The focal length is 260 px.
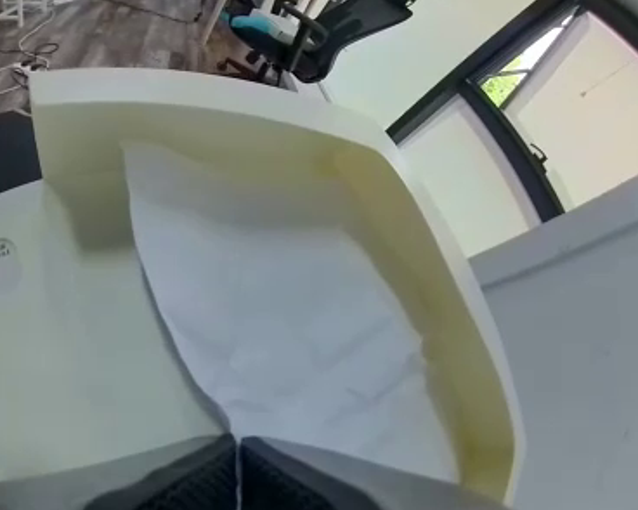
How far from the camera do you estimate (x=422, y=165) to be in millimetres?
1588

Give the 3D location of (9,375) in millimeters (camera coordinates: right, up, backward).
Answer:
(-111, -40, -45)

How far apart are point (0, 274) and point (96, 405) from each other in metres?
0.073

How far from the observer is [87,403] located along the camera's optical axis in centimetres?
7.0

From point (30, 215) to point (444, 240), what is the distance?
251 millimetres

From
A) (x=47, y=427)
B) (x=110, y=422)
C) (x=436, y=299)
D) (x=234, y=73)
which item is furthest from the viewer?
(x=234, y=73)

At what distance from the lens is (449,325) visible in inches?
7.44

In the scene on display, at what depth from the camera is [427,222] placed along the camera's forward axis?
188mm

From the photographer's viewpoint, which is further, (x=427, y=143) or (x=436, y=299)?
(x=427, y=143)

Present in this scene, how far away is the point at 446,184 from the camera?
1462 mm

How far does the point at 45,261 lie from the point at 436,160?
5.680ft

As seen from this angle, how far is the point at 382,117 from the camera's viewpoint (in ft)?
5.905

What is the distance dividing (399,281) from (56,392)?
0.205 meters

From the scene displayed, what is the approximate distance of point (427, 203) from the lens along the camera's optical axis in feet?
0.664

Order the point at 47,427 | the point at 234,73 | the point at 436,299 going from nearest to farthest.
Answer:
1. the point at 47,427
2. the point at 436,299
3. the point at 234,73

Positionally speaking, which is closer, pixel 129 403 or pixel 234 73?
pixel 129 403

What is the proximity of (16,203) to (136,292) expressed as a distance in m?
0.078

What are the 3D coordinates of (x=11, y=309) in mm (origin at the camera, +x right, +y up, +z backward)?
(-118, -15, -55)

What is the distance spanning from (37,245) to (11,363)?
2.13 inches

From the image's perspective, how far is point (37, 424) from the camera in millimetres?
44

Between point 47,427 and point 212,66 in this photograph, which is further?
point 212,66

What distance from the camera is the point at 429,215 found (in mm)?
194

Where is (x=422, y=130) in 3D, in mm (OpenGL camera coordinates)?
(640, 745, -1601)
